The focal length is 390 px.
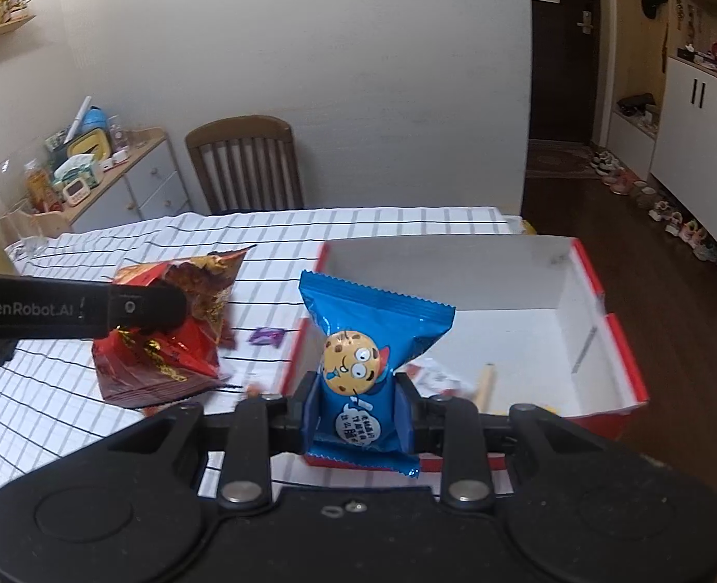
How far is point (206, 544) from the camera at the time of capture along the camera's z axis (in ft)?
0.141

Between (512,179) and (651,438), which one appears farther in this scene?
(512,179)

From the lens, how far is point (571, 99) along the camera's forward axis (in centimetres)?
222.3

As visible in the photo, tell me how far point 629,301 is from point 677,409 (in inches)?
20.94

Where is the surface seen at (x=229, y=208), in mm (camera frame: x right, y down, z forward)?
(-471, -303, 1339)

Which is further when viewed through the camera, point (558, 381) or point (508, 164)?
point (508, 164)

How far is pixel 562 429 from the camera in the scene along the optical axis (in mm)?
77

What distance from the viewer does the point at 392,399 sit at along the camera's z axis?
12.1 cm

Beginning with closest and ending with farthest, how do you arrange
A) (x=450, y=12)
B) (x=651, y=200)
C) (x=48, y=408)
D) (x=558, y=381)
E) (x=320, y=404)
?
(x=320, y=404), (x=558, y=381), (x=48, y=408), (x=450, y=12), (x=651, y=200)

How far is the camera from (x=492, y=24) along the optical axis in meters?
0.880

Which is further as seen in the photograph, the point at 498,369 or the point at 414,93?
the point at 414,93

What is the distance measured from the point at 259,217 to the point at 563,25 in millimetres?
2601

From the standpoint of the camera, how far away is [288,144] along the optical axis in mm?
1062

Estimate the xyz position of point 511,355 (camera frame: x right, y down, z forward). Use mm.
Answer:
(160, 67, 379)

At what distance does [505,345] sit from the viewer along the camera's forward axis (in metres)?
0.390

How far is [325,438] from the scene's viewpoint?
0.416 ft

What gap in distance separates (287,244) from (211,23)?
2.940ft

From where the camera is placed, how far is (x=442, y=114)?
109.5 centimetres

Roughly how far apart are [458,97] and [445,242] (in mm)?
893

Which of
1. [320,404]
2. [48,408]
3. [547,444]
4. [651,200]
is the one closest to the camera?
[547,444]

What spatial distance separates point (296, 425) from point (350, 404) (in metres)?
0.031

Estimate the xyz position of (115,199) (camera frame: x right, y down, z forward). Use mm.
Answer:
(-700, -264, 933)

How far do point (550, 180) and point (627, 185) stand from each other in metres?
0.515
